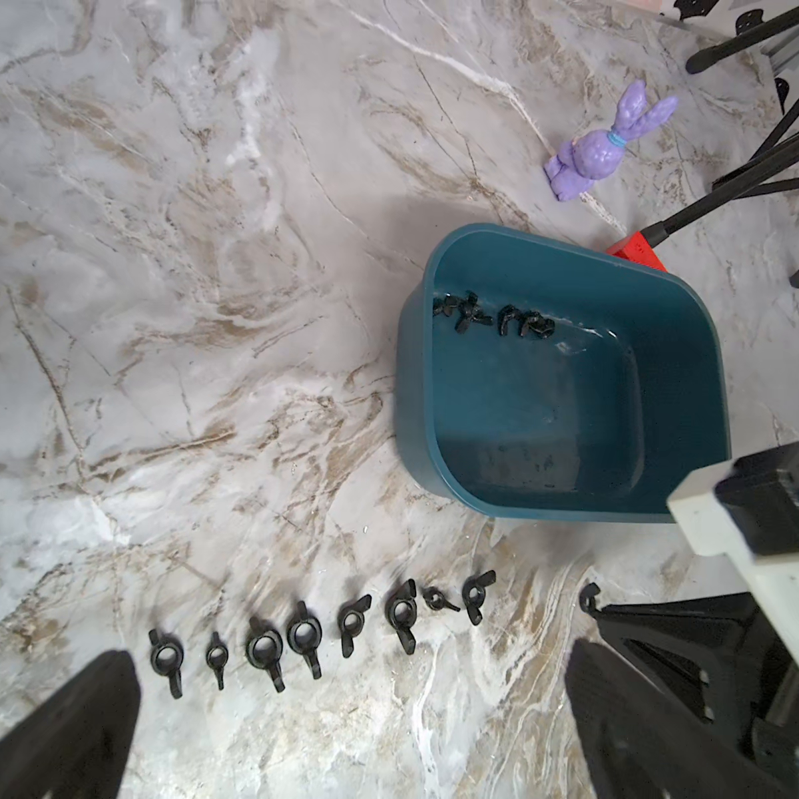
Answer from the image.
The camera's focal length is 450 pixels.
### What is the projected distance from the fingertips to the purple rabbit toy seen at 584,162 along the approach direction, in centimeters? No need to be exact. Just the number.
33

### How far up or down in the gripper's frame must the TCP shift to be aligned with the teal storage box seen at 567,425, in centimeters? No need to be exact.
down by 7

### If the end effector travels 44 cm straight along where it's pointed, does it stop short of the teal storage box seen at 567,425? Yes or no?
No

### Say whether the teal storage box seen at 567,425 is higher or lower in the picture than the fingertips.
Higher

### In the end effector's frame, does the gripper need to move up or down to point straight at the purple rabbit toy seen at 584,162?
up

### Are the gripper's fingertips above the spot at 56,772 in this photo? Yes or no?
Yes

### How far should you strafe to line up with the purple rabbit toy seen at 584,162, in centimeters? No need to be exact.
right by 18

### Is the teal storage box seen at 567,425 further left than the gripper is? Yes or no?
No

